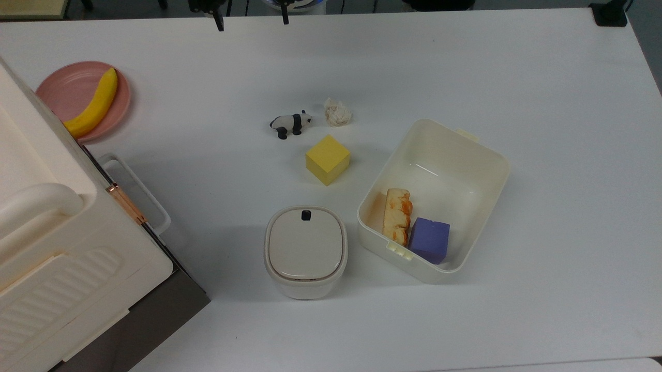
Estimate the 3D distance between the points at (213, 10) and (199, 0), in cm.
2.2
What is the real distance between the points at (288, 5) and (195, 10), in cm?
12.4
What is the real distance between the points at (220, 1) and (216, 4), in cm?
0.8
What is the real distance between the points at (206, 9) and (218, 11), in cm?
3.2
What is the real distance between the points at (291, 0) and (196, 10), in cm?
12.6
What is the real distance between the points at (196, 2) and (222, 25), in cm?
6.0
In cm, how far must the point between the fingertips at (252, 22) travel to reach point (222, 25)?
4.3
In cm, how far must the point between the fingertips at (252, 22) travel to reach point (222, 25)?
4.3
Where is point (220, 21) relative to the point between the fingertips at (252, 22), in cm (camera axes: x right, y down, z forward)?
-4.2, 0.6, -1.8
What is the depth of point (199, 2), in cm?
61.1
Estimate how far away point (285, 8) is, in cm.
63.4
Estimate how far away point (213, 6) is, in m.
0.611
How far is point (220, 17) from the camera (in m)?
0.650
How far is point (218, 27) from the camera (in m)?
0.649
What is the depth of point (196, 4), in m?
0.602
